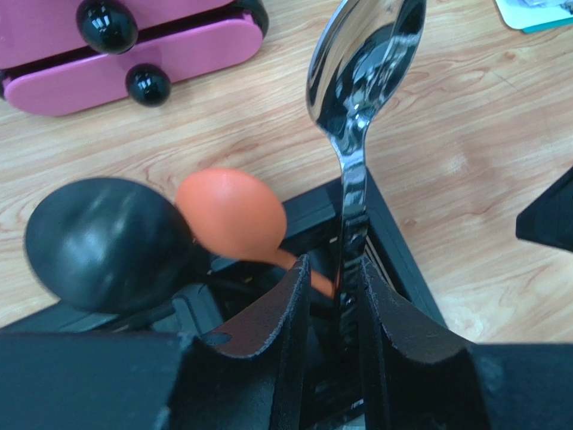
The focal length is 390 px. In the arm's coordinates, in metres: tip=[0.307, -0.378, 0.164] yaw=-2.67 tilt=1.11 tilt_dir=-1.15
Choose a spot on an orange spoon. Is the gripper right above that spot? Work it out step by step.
Orange spoon: pixel (231, 206)
Going straight down, the gripper lands at: (316, 288)
Offset right in the image: about -0.039 m
Offset up in the image: about 0.020 m
Image right, in the arm's axes = (cos(yaw), sin(yaw)) = (cos(-2.67), sin(-2.67)) = (-0.891, -0.454)
Image up, in the arm's axes = (-sin(yaw), cos(yaw)) = (0.454, -0.891)
Move = offset right * image right + offset up * image up = -0.039 * (-0.891, -0.454) + 0.020 * (0.454, -0.891) = (0.044, 0.000) m
Target = tip + move = (0.307, -0.378) + (0.044, 0.000) = (0.351, -0.378) m
Length of the move = sqrt(0.044^2 + 0.000^2) = 0.044 m
Lined up (within 0.02 m)? 0.044 >= 0.02, so no
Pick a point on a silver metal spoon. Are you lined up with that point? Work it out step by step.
Silver metal spoon: pixel (371, 34)
Going straight down, the gripper lands at: (316, 288)
Offset right in the image: about 0.005 m
Offset up in the image: about 0.066 m
Image right, in the arm's axes = (cos(yaw), sin(yaw)) = (cos(-2.67), sin(-2.67)) = (-0.891, -0.454)
Image up, in the arm's axes = (-sin(yaw), cos(yaw)) = (0.454, -0.891)
Move = offset right * image right + offset up * image up = 0.005 * (-0.891, -0.454) + 0.066 * (0.454, -0.891) = (0.026, -0.061) m
Target = tip + move = (0.307, -0.378) + (0.026, -0.061) = (0.333, -0.439) m
Length of the move = sqrt(0.026^2 + (-0.061)^2) = 0.066 m
Lined up (within 0.02 m)? 0.066 >= 0.02, so no
